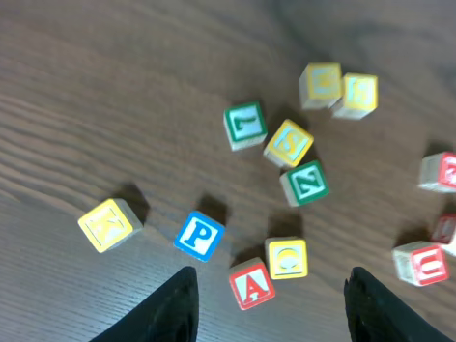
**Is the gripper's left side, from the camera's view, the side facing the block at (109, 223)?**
yes

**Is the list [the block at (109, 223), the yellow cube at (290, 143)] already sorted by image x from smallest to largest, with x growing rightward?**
yes

